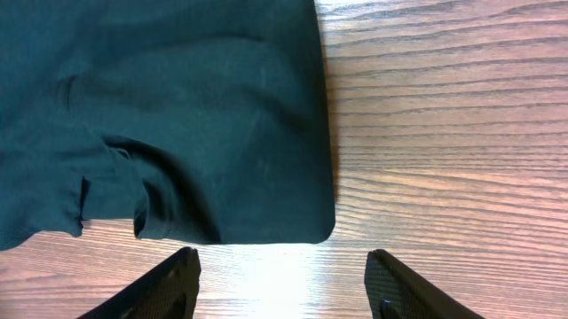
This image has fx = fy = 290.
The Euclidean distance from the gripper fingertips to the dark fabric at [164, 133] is 18.5 cm.
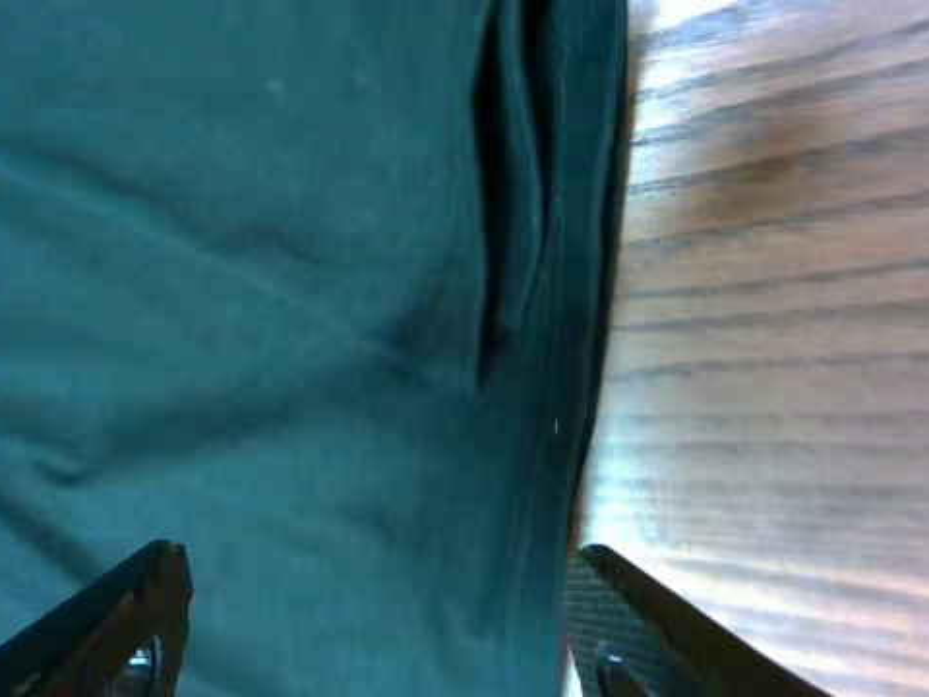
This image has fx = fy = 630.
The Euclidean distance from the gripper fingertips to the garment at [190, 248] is 11.0 cm.
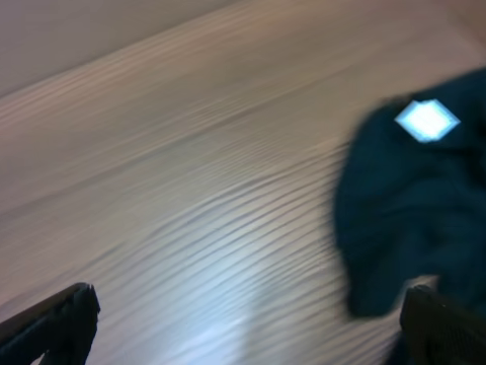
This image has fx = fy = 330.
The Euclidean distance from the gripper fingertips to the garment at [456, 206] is 33.1 cm.
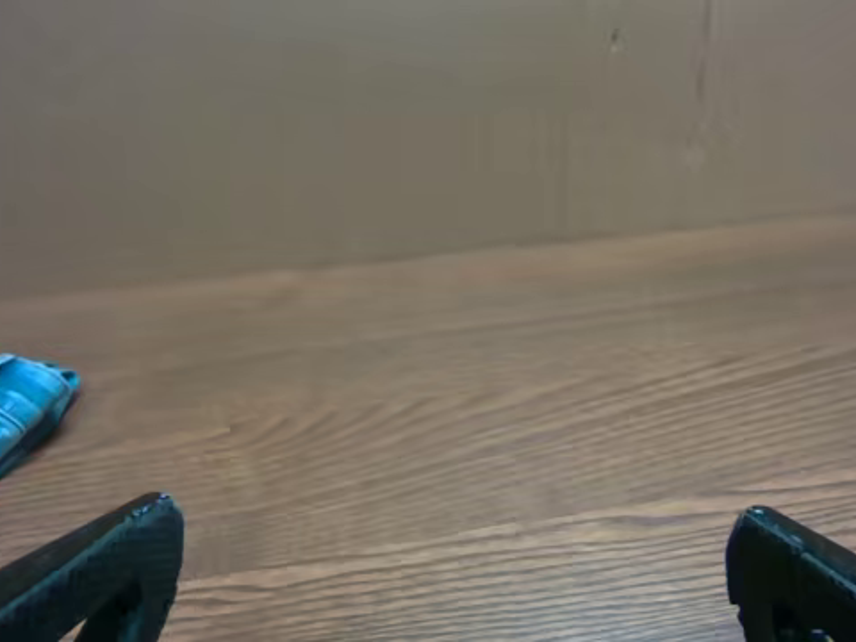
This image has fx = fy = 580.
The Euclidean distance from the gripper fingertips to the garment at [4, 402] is 37.1 cm.
